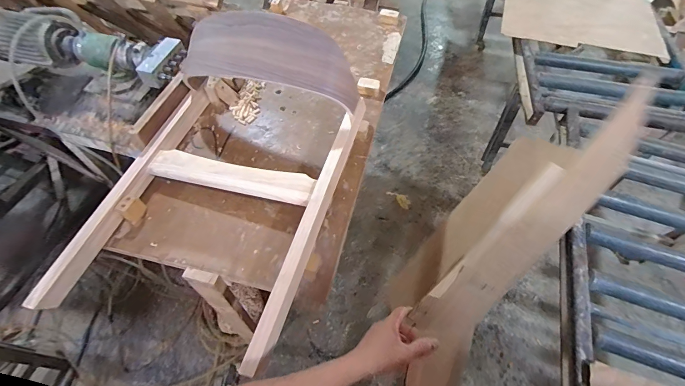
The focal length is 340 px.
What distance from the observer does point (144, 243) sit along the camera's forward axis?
2.773ft

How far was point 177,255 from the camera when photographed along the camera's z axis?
0.804 m

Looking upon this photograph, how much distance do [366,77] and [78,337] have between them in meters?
1.509

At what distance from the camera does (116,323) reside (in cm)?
145.5

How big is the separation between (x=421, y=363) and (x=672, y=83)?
1586 millimetres

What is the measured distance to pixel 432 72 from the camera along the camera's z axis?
2437 mm

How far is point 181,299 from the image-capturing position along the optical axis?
4.937ft

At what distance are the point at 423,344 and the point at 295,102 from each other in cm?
81.0

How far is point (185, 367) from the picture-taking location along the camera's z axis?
55.06 inches

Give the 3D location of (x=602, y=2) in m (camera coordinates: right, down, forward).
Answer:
(1.317, -0.967, 1.642)

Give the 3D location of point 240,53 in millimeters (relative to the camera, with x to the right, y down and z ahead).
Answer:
(-255, -354, 868)

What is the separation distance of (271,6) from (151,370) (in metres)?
1.489

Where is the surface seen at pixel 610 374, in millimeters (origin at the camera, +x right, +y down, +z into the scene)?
(601, 405, 751)

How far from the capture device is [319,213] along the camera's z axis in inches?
31.21

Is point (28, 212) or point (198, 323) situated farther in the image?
point (28, 212)

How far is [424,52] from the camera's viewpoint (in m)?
2.571

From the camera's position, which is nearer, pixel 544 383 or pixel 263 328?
pixel 263 328

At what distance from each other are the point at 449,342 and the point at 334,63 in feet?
2.384

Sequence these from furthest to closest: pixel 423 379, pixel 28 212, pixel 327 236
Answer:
pixel 28 212 → pixel 327 236 → pixel 423 379

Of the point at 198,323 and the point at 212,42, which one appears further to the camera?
the point at 198,323

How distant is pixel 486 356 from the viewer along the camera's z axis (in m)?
1.425

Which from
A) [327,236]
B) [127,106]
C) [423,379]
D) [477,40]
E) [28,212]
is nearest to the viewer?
[423,379]

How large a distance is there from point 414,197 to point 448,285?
126.7cm
